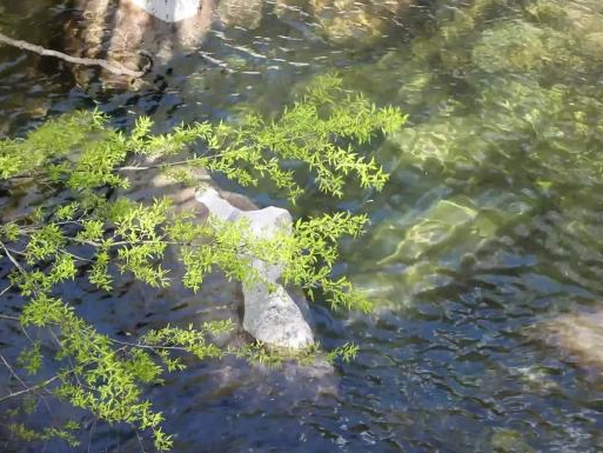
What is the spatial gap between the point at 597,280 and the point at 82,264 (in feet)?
16.0

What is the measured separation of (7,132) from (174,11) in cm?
380

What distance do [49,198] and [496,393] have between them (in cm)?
473

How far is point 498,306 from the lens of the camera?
720 centimetres

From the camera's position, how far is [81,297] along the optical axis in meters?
6.93

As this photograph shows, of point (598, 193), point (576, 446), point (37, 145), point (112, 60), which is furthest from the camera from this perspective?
point (112, 60)

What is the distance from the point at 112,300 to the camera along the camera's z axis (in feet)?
22.7

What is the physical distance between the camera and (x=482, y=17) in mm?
12545

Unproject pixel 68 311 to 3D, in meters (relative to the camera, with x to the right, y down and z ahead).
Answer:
(-1.43, 0.52, 4.86)

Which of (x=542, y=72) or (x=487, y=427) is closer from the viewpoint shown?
(x=487, y=427)

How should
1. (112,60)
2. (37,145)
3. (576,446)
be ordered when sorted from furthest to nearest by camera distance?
(112,60) > (576,446) > (37,145)

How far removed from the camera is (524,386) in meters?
6.38

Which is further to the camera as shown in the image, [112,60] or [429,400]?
[112,60]

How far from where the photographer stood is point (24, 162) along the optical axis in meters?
4.35

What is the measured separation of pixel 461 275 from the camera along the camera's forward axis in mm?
7544

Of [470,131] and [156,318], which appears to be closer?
[156,318]

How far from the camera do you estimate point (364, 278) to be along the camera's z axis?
24.5ft

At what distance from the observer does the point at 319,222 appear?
457 cm

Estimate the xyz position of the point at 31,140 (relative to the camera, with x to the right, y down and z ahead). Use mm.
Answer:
(-1511, -480, 4420)

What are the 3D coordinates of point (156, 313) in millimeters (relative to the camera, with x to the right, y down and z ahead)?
(-1256, 756, 6840)

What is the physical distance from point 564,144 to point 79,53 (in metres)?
6.52

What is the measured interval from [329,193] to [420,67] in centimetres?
336

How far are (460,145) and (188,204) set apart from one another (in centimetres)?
342
